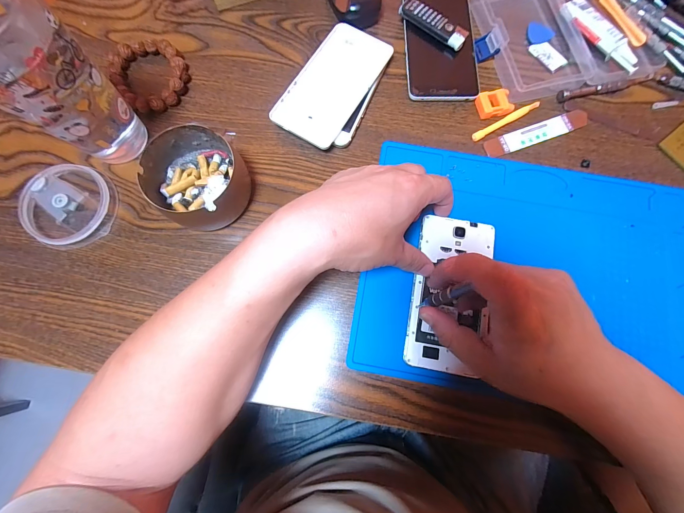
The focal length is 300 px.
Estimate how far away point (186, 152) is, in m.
0.264
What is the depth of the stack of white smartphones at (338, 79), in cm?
32.8
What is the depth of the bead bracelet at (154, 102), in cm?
32.9
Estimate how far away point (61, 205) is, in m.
0.286
